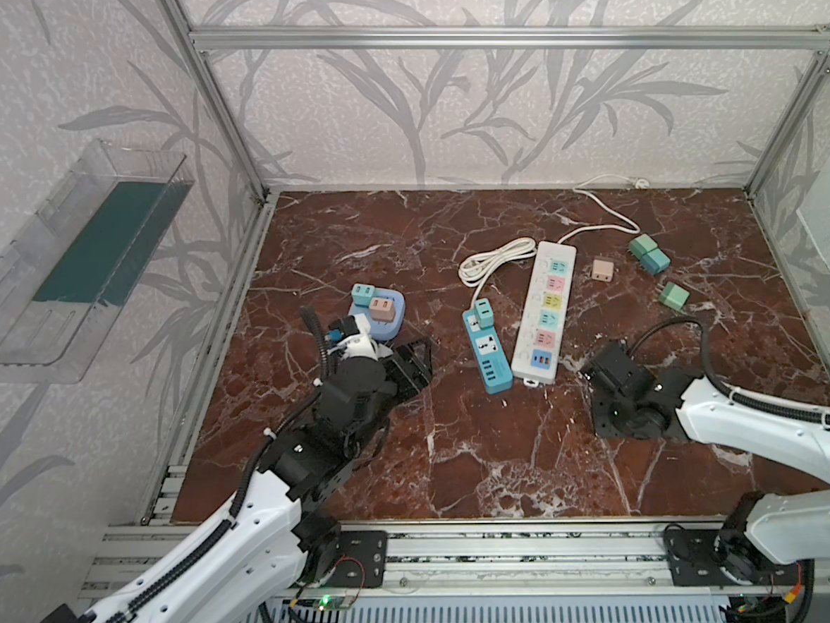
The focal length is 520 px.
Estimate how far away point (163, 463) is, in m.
0.897
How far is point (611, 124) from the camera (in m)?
1.166
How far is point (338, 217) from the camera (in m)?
1.200
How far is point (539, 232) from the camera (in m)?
1.167
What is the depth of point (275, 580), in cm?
60.5
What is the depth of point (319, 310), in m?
1.033
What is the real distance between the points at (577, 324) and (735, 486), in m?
0.366
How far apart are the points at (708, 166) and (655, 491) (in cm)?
76.9
